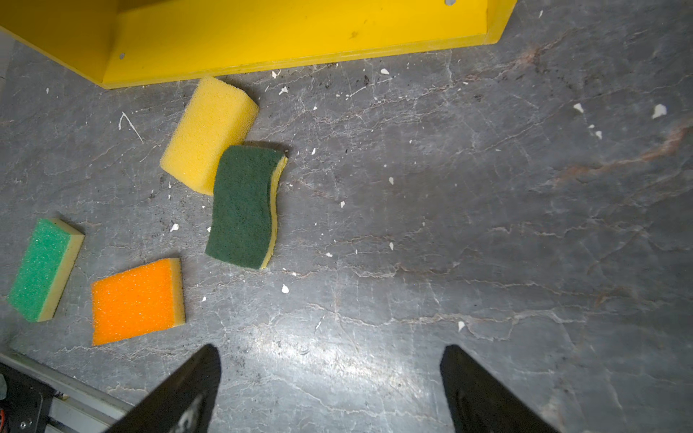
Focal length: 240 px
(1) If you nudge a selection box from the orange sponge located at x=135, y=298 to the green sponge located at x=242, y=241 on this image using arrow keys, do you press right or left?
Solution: right
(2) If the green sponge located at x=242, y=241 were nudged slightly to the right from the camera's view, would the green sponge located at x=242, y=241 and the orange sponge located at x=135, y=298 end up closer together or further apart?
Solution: further apart
